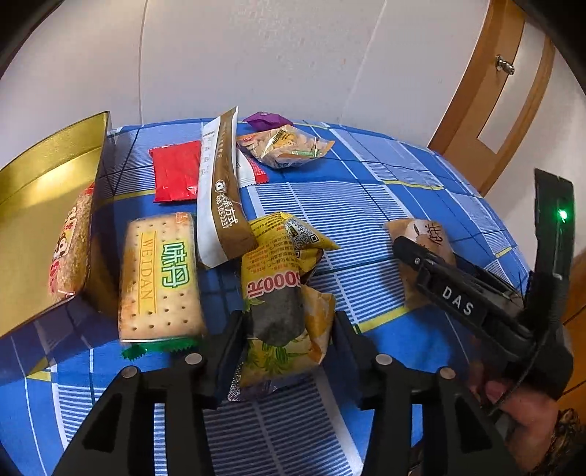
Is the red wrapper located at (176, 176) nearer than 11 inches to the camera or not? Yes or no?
yes

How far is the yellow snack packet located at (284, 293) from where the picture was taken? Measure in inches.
4.1

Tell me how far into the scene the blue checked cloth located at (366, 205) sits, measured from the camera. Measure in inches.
9.0

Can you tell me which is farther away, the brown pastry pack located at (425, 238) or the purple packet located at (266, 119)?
purple packet

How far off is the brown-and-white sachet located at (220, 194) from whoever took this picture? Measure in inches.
5.5

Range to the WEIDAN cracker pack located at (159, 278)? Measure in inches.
4.4

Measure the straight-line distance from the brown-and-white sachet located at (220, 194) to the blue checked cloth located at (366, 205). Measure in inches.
6.2

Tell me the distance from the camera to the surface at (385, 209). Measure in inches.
9.2

